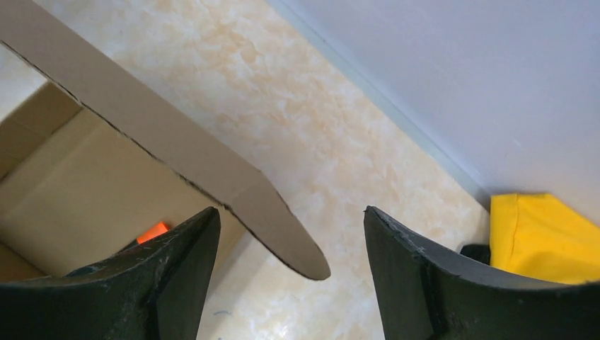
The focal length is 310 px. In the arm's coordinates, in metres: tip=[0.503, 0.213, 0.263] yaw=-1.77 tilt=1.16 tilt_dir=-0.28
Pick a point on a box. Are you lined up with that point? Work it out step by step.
Box: at (113, 166)
Where the gripper would land if lowered vertically: (258, 242)
Gap right in the picture ≈ -0.179 m
Gap up in the picture ≈ 0.086 m
Picture right, in the arm's axes = (cos(yaw), sin(yaw)) = (cos(-1.77), sin(-1.77)) = (-0.198, -0.980)
Picture up, in the arm's axes = (-sin(yaw), cos(yaw)) = (0.980, -0.198)
Move = gap right × picture right + gap up × picture up = -0.179 × (-0.198, -0.980) + 0.086 × (0.980, -0.198) = (0.120, 0.158) m
New position = tip + move = (0.503, 0.213) + (0.120, 0.158) = (0.623, 0.371) m
Distance to move = √(0.120² + 0.158²) = 0.198 m
Lined up (within 0.02 m)? 0.198 ≥ 0.02, so no
